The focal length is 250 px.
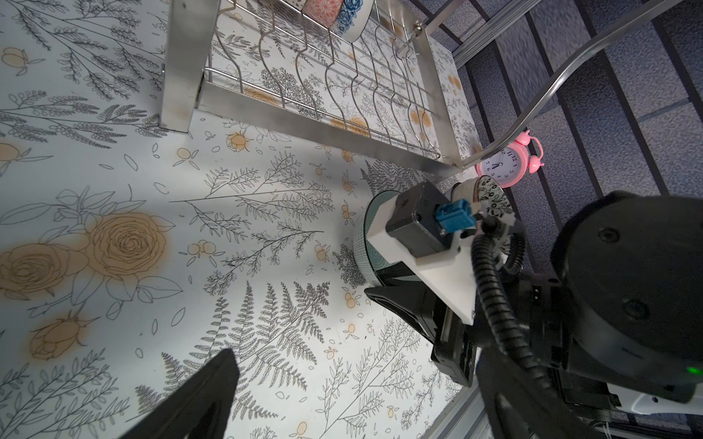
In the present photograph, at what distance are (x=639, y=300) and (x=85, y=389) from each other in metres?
0.270

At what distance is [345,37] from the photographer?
320 millimetres

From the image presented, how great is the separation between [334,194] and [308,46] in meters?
0.203

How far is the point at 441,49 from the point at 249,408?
0.835 metres

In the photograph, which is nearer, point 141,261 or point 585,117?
point 141,261

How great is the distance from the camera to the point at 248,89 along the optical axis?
26.2 centimetres

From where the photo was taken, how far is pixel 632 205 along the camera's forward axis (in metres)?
0.104

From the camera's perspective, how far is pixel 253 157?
24.5cm

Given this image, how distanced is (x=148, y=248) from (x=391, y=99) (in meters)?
0.398

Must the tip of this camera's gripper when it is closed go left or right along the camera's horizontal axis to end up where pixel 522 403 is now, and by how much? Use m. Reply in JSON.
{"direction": "right", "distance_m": 0.047}

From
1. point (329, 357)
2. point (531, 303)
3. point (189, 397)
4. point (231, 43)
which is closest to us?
point (189, 397)

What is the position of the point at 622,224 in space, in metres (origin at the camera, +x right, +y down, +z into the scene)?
(0.112, 0.002, 0.103)

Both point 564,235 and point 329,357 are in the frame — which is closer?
point 564,235

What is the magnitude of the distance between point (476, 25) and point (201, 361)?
0.961m

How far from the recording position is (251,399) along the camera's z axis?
19.0 centimetres

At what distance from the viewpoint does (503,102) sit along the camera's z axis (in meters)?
0.736

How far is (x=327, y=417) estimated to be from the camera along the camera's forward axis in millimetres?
223

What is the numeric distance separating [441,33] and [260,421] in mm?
893

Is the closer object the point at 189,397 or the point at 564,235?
the point at 189,397

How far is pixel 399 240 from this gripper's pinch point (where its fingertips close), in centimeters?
6.8

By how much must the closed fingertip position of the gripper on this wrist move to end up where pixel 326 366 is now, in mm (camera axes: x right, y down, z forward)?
(-27, 82, 140)

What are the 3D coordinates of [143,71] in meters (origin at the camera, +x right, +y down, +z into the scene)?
(-0.174, -0.113, 0.203)

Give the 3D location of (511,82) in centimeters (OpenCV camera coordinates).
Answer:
(45.7, -37.1, 72.0)

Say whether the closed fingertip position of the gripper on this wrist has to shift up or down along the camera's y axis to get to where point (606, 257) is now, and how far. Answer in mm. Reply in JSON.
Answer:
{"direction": "up", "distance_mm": 36}

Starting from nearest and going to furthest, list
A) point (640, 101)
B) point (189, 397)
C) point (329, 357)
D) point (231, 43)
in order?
1. point (189, 397)
2. point (329, 357)
3. point (231, 43)
4. point (640, 101)

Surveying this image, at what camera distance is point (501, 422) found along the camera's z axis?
8.1 cm

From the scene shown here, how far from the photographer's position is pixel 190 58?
150 mm
